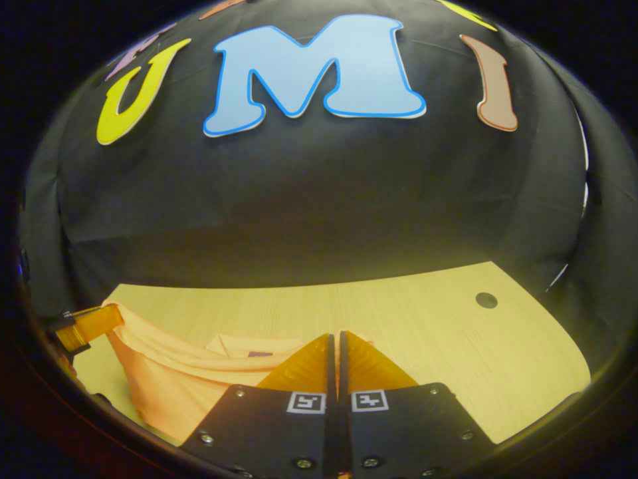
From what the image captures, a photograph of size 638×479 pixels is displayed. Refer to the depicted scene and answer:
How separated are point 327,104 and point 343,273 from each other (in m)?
0.36

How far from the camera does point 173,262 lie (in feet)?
1.32

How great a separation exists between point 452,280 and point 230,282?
503 mm

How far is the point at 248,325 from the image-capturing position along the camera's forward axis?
34.0 cm

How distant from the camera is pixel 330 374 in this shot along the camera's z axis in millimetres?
83

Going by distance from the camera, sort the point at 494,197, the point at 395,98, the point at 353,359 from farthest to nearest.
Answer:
the point at 494,197 > the point at 395,98 > the point at 353,359

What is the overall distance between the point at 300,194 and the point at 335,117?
0.15 meters

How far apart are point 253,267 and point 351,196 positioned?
244mm

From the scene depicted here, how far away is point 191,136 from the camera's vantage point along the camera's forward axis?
0.27 meters

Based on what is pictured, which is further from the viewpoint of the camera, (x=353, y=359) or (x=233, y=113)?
(x=233, y=113)

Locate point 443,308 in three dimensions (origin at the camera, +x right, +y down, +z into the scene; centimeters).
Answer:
(23.8, 15.0, 33.6)

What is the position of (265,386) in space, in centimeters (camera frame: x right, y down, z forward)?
(-2.6, 7.5, 7.2)

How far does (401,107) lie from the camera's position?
0.821 ft

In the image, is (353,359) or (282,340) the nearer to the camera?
(353,359)

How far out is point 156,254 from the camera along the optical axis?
0.39m

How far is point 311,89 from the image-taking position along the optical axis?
9.57 inches

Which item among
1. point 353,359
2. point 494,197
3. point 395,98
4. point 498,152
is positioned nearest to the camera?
point 353,359

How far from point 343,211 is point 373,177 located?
8.1 cm

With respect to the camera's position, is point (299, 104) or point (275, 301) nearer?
point (299, 104)

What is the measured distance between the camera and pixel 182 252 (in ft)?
1.26

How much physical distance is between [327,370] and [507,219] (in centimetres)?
56.2

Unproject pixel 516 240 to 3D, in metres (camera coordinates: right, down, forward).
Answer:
(0.519, -0.003, 0.379)

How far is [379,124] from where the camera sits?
27.1 centimetres
